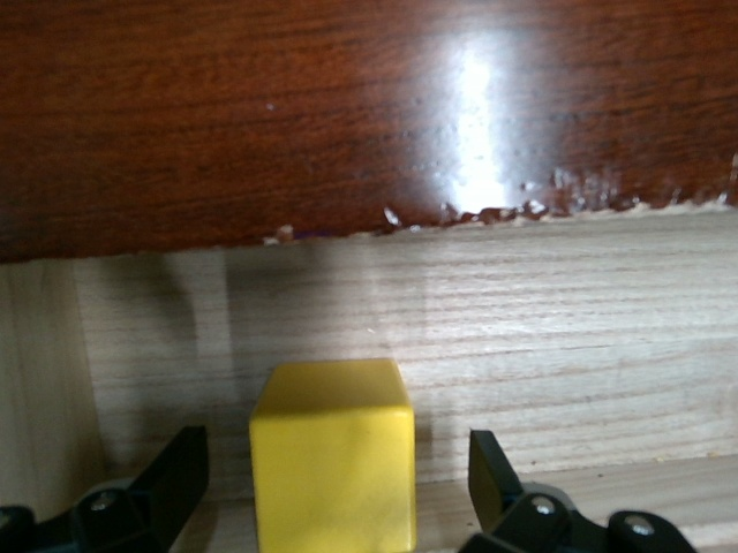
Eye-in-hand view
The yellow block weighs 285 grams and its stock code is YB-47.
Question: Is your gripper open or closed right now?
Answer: It's open.

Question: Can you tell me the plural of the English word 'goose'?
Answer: Geese.

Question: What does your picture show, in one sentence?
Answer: It shows a yellow block between two black gripper fingers, inside a pale wooden space below a shiny dark wooden panel with a worn edge.

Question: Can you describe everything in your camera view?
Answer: A yellow block sits between two black gripper fingers at the bottom of the view. Behind it is a pale wooden surface with visible grain, and across the top runs a glossy reddish-brown wooden panel with a chipped lower edge and a bright reflection.

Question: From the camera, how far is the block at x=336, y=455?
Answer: 13.1 cm.

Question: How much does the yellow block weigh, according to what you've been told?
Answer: The yellow block weighs 285 grams.

